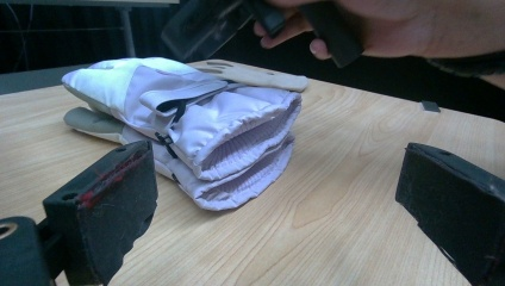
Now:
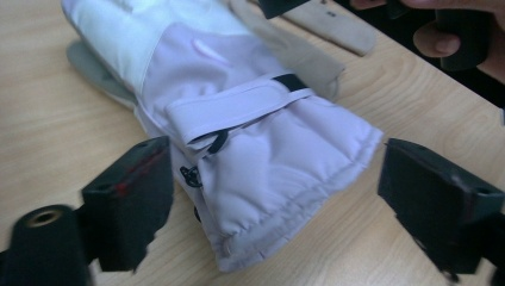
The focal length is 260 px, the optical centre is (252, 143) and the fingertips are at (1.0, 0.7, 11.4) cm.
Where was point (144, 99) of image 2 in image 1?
[126, 113]
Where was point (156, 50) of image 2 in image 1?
[132, 80]
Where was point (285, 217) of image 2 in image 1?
[230, 128]
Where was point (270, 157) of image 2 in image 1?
[219, 112]
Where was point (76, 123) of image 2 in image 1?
[73, 158]
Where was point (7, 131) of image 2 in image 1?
[15, 171]
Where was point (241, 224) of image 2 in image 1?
[201, 144]
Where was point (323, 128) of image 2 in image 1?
[254, 95]
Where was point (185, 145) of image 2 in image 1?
[155, 112]
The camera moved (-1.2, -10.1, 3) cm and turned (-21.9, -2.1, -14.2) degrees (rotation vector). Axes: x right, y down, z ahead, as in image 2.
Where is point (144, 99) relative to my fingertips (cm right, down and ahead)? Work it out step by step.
Match in image 1: (126, 113)
Lens distortion: small
Corrected for the turn = (126, 113) rotated by (21.9, 2.1, 14.2) degrees = (145, -31)
Parallax in y = -31 - 99 = -130 px
Pixels from centre = -31 - 143 = -174 px
Depth = (focal length · move down - pixels from centre · move ahead) / parallax = (260 · (-10.1) - (-174) · 3) / (-130) = (-2626 - (-522)) / (-130) = -2104 / (-130) = 16.2 cm
Right of the camera = (x - centre x) · depth / focal length = (144 - 252) · 16.2 / 260 = -6.7 cm
Down from the camera = (y - centre y) · depth / focal length = (99 - 143) · 16.2 / 260 = -2.7 cm
From the fingertips = (right, down, depth) - fingertips = (-6.7, -2.7, 16.2) - (1.0, 0.7, 11.4) = (-7.7, -3.4, 4.8) cm
Would the fingertips close on that exact spot? no
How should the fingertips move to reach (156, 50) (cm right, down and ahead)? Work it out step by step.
Match in image 1: (132, 80)
Lens distortion: small
Corrected for the turn = (132, 80) rotated by (21.9, 2.1, 14.2) degrees = (155, -74)
Parallax in y = -74 - 50 = -124 px
Pixels from centre = -74 - 143 = -217 px
Depth = (focal length · move down - pixels from centre · move ahead) / parallax = (260 · (-10.1) - (-217) · 3) / (-124) = (-2626 - (-651)) / (-124) = -1975 / (-124) = 15.9 cm
Right of the camera = (x - centre x) · depth / focal length = (156 - 252) · 15.9 / 260 = -5.9 cm
Down from the camera = (y - centre y) · depth / focal length = (50 - 143) · 15.9 / 260 = -5.7 cm
From the fingertips = (right, down, depth) - fingertips = (-5.9, -5.7, 15.9) - (1.0, 0.7, 11.4) = (-6.9, -6.4, 4.5) cm
Would the fingertips close on that exact spot? no
